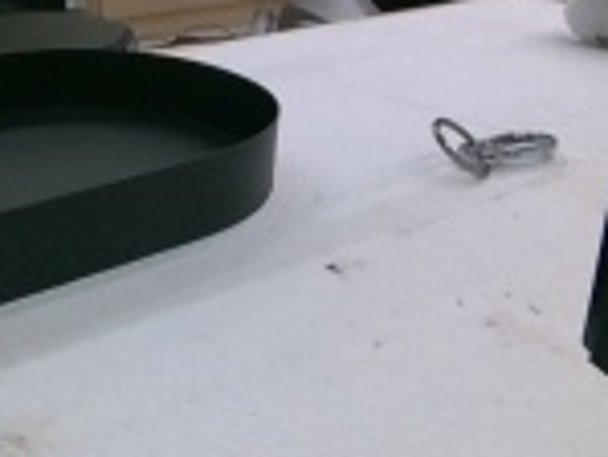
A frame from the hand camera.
What is the distance between the camera and pixel [148, 75]? (Unit: centimetres) Return JSON.
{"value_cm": 40.3}
Is the distance from the camera to pixel [385, 132] greater than the distance to pixel [454, 381]? Return JSON.
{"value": true}
Now find how far pixel [467, 193] is from pixel [454, 381]. (Unit: centimetres) Return JSON.
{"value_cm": 13.1}
How far apart are pixel [148, 75] and pixel [177, 414] in real space, point to point? (Unit: centimetres) Return JSON.
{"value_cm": 22.3}
